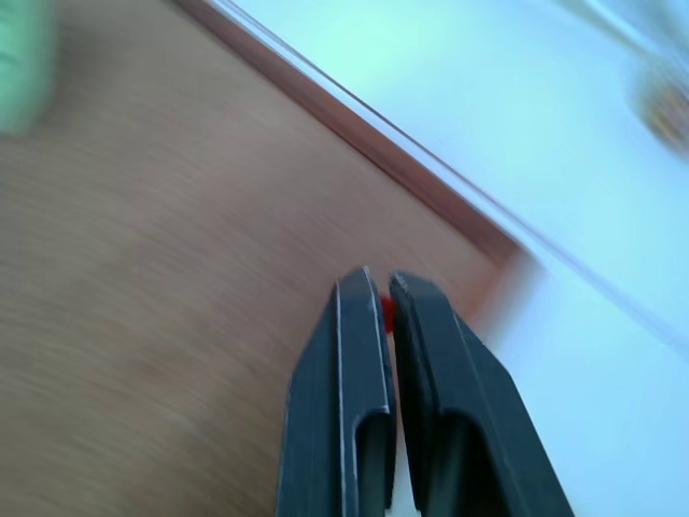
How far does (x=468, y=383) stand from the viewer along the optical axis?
0.204ft

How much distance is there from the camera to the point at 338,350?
0.067 metres

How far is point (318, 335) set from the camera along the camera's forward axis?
0.236ft

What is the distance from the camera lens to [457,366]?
0.064 m

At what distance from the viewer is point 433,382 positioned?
6.2cm

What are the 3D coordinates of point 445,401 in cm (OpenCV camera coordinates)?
(1.5, 2.0, 5.9)

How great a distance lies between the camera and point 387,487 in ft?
0.207

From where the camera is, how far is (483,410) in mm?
59

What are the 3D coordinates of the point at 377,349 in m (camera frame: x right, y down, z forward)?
(0.006, 0.014, 0.067)

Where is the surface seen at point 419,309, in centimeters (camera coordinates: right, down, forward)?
(1.4, 0.9, 7.4)

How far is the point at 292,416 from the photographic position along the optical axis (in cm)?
6.0

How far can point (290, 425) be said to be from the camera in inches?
2.30
